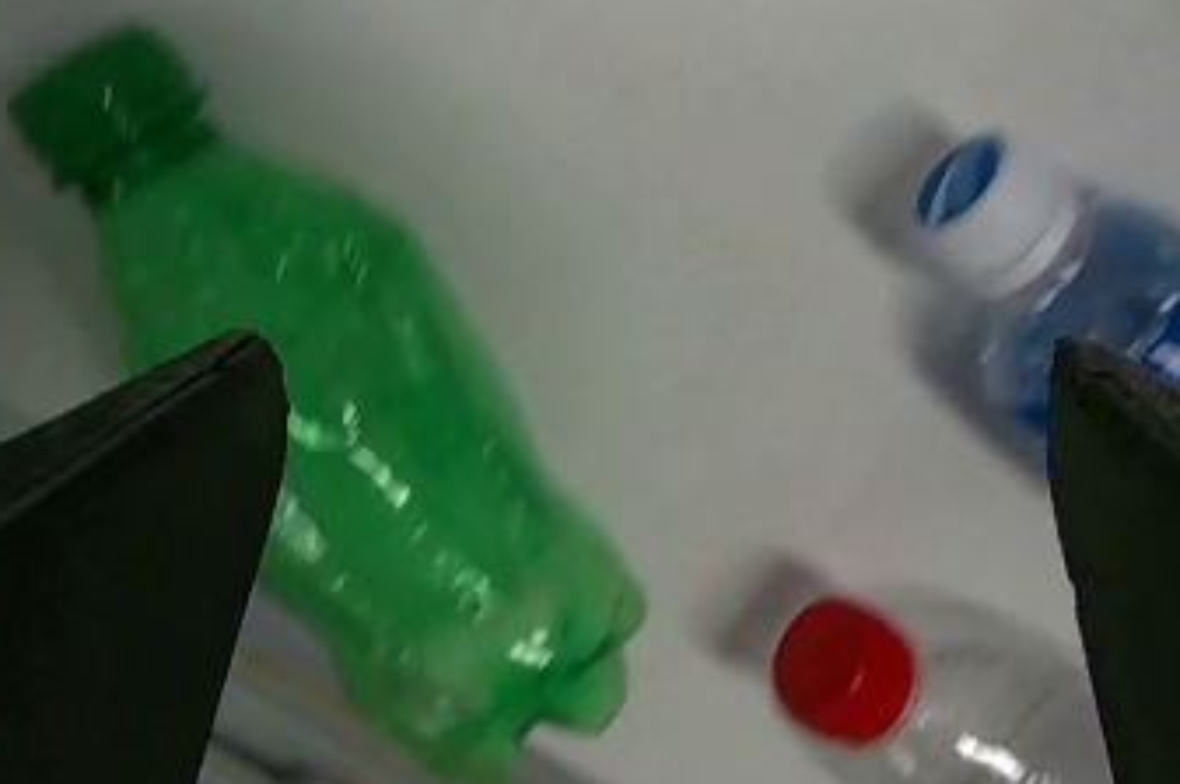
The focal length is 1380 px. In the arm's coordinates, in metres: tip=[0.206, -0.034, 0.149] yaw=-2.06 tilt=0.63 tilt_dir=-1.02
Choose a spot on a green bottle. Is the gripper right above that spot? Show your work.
Green bottle: pixel (474, 610)
Going straight down, the gripper lands at: (441, 63)
Error right in the picture ≈ -0.009 m, after correcting for the viewing angle (in raw pixels, the point is right of the landing spot)
Error up in the picture ≈ -0.092 m
Picture right, in the arm's axes = (cos(yaw), sin(yaw)) = (cos(-2.06), sin(-2.06)) = (-0.470, -0.883)
Picture up, in the arm's axes = (-sin(yaw), cos(yaw)) = (0.883, -0.470)
Move = error right * picture right + error up * picture up = -0.009 * (-0.470, -0.883) + (-0.092) * (0.883, -0.470) = (-0.077, 0.051) m
Target = tip + move = (0.206, -0.034) + (-0.077, 0.051) = (0.129, 0.017) m
Length of the move = sqrt((-0.077)^2 + 0.051^2) = 0.092 m
Lined up (within 0.02 m)? 0.092 >= 0.02, so no
